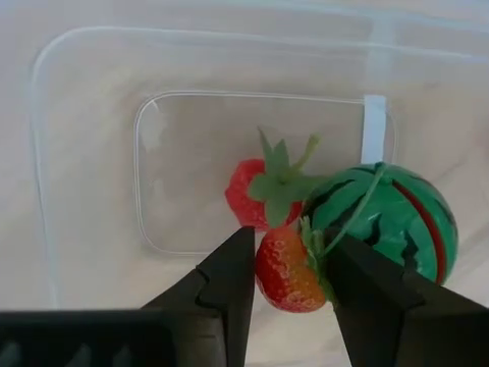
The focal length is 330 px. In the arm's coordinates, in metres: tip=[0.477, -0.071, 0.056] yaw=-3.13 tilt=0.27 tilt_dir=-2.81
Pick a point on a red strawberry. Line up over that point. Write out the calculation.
Red strawberry: pixel (252, 194)
Going straight down, the gripper lands at: (293, 243)
Offset right in the picture ≈ -0.005 m
Offset up in the picture ≈ 0.007 m
Picture right, in the arm's axes = (cos(yaw), sin(yaw)) = (cos(-3.13), sin(-3.13)) = (-1.000, -0.012)
Picture up, in the arm's axes = (-sin(yaw), cos(yaw)) = (0.012, -1.000)
Move = offset right * picture right + offset up * picture up = -0.005 * (-1.000, -0.012) + 0.007 * (0.012, -1.000) = (0.005, -0.007) m
Target = tip + move = (0.477, -0.071) + (0.005, -0.007) = (0.482, -0.078) m
Distance to move = sqrt(0.005^2 + (-0.007)^2) = 0.009 m
Lined up already (within 0.02 m)? 0.009 < 0.02, so yes
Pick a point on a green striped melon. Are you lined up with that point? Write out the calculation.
Green striped melon: pixel (392, 216)
Going straight down, the gripper lands at: (293, 243)
Offset right in the picture ≈ 0.035 m
Offset up in the picture ≈ 0.007 m
Picture right, in the arm's axes = (cos(yaw), sin(yaw)) = (cos(-3.13), sin(-3.13)) = (-1.000, -0.012)
Picture up, in the arm's axes = (-sin(yaw), cos(yaw)) = (0.012, -1.000)
Move = offset right * picture right + offset up * picture up = 0.035 * (-1.000, -0.012) + 0.007 * (0.012, -1.000) = (-0.035, -0.007) m
Target = tip + move = (0.477, -0.071) + (-0.035, -0.007) = (0.442, -0.078) m
Distance to move = sqrt((-0.035)^2 + (-0.007)^2) = 0.036 m
Lined up (within 0.02 m)? 0.036 >= 0.02, so no
